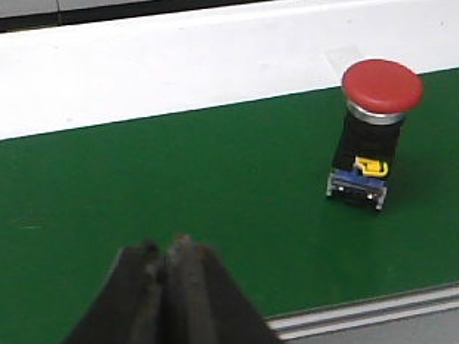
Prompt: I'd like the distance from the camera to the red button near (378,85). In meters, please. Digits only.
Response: 0.354

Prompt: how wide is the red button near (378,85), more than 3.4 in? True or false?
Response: false

